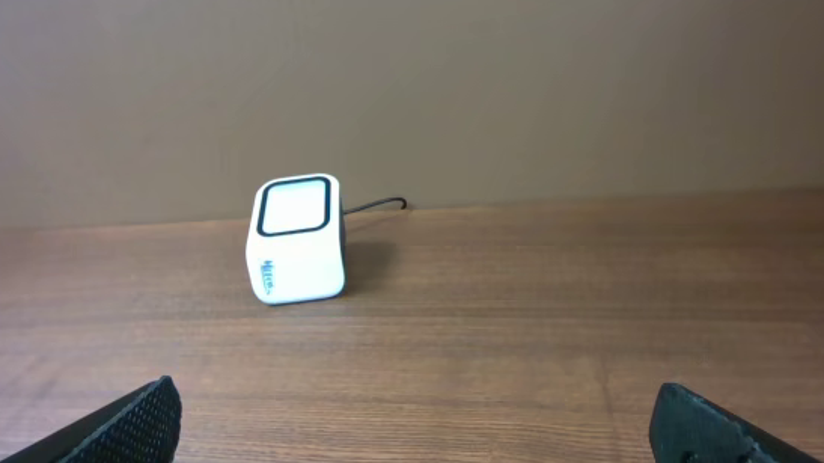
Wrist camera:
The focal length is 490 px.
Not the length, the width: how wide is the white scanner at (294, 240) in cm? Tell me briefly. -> I'd say 9.1 cm.
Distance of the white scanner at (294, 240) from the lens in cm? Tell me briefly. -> Roughly 45.4 cm.
